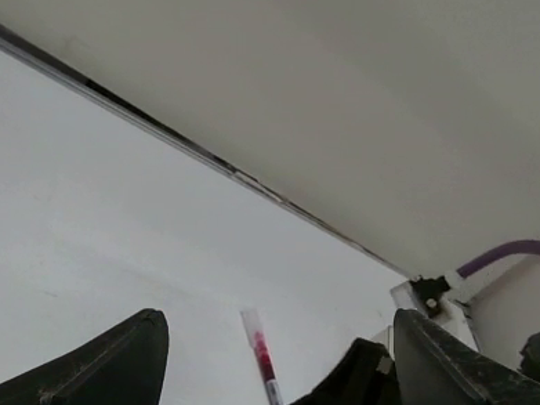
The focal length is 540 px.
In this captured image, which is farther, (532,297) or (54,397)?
(532,297)

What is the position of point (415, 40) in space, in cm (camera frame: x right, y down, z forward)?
(17.4, -19.2, 66.0)

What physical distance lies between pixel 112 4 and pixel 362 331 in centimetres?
47.6

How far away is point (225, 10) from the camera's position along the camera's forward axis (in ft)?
2.024

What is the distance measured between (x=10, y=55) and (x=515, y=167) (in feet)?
2.245

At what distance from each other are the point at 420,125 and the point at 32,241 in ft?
1.688

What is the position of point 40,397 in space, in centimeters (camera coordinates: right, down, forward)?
(-3.6, 3.1, 8.4)

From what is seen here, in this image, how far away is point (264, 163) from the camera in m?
0.757

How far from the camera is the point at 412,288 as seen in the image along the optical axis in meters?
0.328

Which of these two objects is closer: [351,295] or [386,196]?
[351,295]

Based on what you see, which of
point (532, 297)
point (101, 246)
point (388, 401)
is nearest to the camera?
point (388, 401)

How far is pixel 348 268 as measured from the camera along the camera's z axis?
76.5 centimetres

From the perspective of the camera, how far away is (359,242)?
87.5 centimetres

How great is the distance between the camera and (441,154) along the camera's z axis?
2.548ft

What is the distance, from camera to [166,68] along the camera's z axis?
2.155 feet

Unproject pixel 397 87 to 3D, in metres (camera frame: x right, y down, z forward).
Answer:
(0.163, -0.145, 0.701)

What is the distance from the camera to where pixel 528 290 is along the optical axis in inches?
36.94

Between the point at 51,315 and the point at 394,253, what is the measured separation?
2.034ft

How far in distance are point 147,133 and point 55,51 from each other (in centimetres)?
12.9

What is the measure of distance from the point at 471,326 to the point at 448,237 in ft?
0.666

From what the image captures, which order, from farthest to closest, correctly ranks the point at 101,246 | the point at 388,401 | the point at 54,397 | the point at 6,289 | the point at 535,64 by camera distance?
the point at 535,64 → the point at 101,246 → the point at 6,289 → the point at 388,401 → the point at 54,397

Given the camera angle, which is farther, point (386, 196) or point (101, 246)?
point (386, 196)

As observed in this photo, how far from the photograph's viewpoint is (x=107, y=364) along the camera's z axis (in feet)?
0.336
